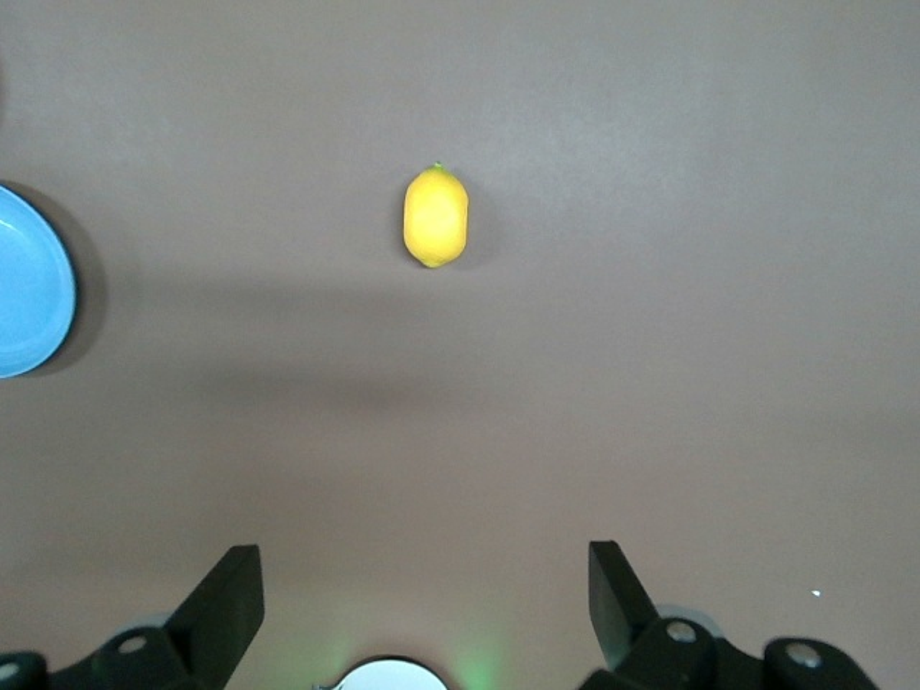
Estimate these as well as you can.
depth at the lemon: 46.9 centimeters
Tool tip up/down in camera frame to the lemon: up
